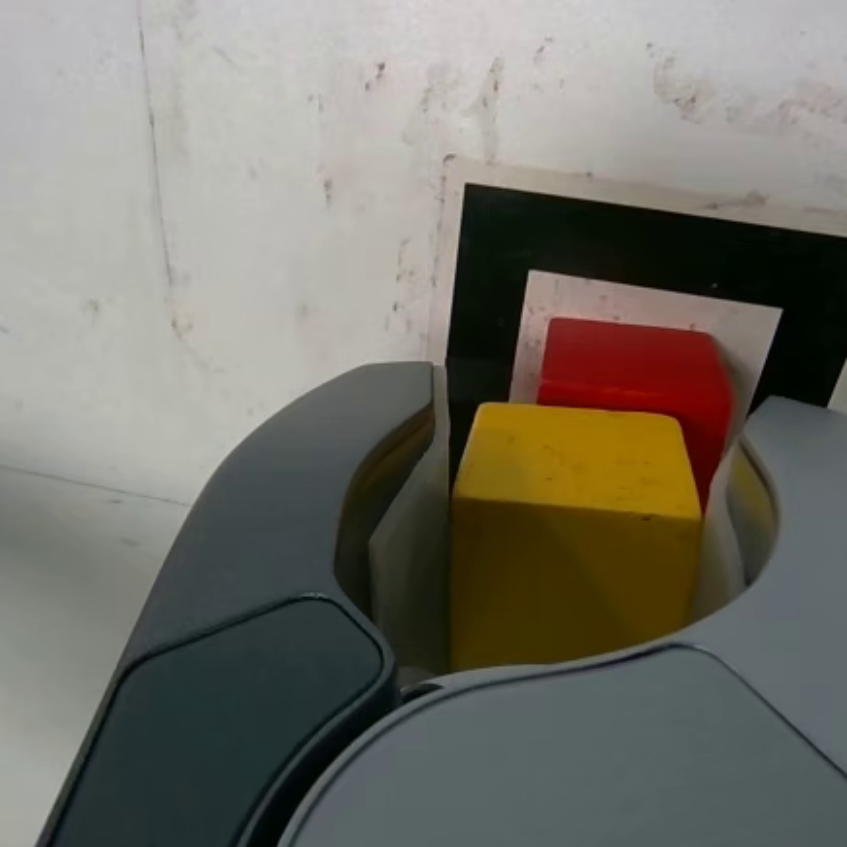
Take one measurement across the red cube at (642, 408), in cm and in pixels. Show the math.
Physical size ~ 3.9 cm
Opposite edges: (538, 392), (728, 422)
Apparent size = sqrt((728 - 538)**2 + (422 - 392)**2) = 192 px
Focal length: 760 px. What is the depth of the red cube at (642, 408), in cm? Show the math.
Distance = focal length * physical size / apparent size = 760 * 3.9 / 192 = 15.4 cm
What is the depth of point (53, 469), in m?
0.250
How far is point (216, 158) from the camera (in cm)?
18.8
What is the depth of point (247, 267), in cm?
20.1
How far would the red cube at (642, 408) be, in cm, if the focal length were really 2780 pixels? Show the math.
Distance = focal length * physical size / apparent size = 2780 * 3.9 / 192 = 56.5 cm
